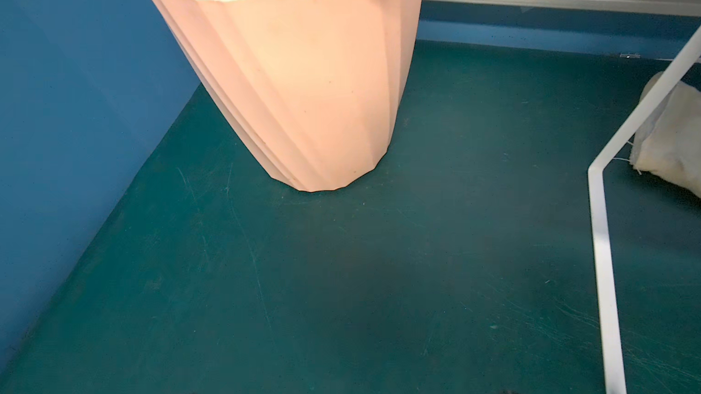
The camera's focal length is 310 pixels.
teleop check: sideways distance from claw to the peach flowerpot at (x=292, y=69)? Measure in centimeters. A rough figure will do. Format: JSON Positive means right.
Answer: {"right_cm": -3}
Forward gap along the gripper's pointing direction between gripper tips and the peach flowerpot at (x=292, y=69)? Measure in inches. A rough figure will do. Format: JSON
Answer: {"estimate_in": 5}
